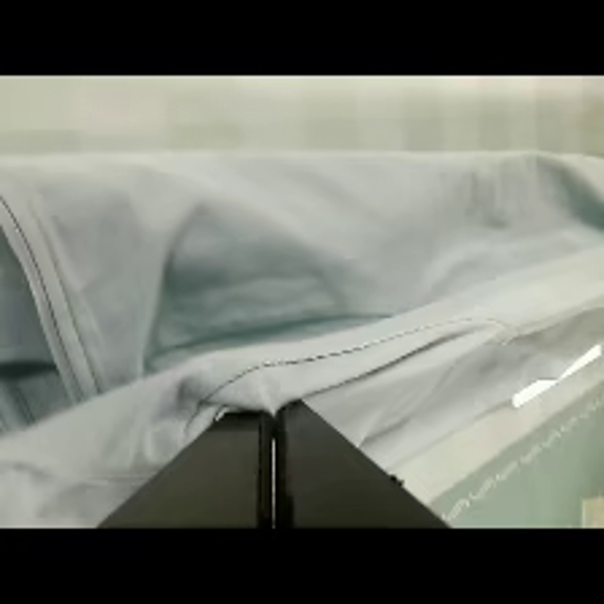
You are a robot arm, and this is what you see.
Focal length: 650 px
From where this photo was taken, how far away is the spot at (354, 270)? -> 340 millimetres
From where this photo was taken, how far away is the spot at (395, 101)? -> 357 millimetres
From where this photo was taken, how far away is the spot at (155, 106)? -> 259 millimetres
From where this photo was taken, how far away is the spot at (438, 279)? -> 396 millimetres
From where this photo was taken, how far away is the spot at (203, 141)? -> 277 millimetres
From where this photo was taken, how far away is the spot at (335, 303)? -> 336 millimetres
